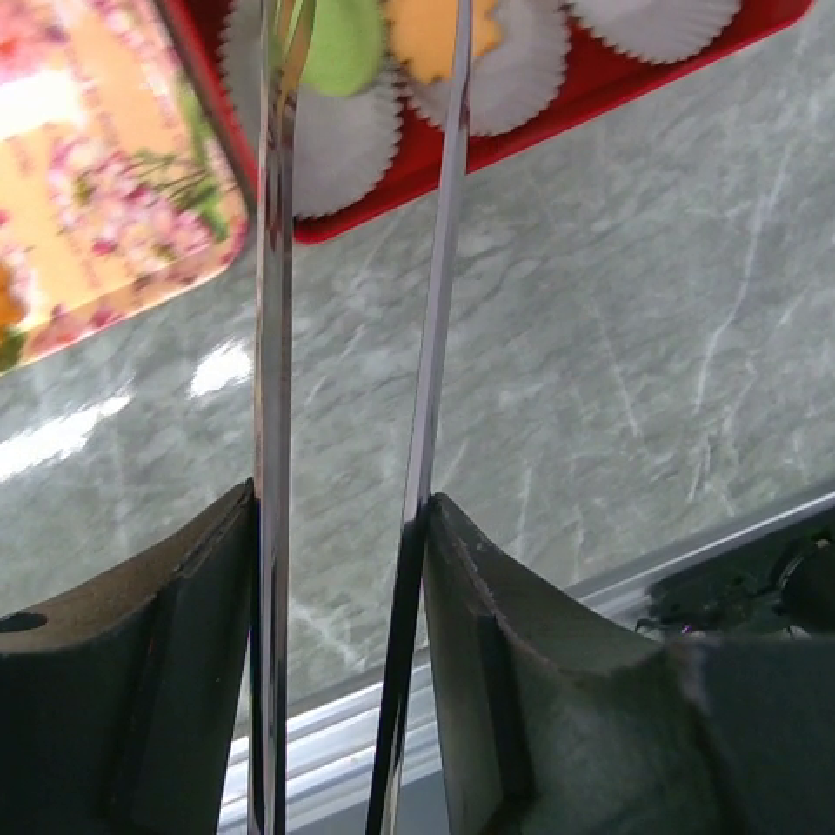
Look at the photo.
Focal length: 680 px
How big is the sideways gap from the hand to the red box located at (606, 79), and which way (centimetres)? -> right: 9.8 centimetres
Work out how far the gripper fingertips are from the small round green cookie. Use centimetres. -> 17.4 centimetres
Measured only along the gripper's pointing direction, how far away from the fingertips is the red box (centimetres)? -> 19.7 centimetres
